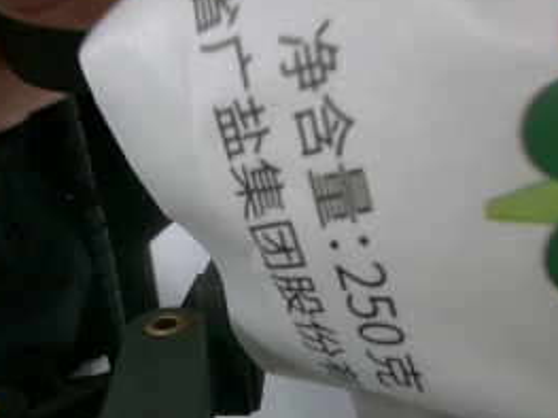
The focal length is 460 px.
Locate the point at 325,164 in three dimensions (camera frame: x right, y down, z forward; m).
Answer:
(0.006, -0.006, 0.058)

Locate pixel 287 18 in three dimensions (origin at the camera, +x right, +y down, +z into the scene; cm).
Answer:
(0.1, -2.3, 5.6)

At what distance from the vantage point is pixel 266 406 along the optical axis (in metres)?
0.208

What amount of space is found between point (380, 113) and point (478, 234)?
0.059 ft

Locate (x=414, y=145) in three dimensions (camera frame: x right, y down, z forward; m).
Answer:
(0.016, -0.007, 0.052)

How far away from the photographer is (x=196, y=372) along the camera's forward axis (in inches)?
2.90

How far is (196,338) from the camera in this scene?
8.1cm

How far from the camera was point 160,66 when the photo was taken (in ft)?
0.222

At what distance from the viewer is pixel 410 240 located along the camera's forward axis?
0.181 feet

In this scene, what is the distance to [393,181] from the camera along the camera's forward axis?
2.14 inches

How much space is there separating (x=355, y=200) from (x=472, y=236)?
0.048ft

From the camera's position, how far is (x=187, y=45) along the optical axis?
65 millimetres

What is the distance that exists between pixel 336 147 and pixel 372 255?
0.014 m

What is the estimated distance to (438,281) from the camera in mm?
55

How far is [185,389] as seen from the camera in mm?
70
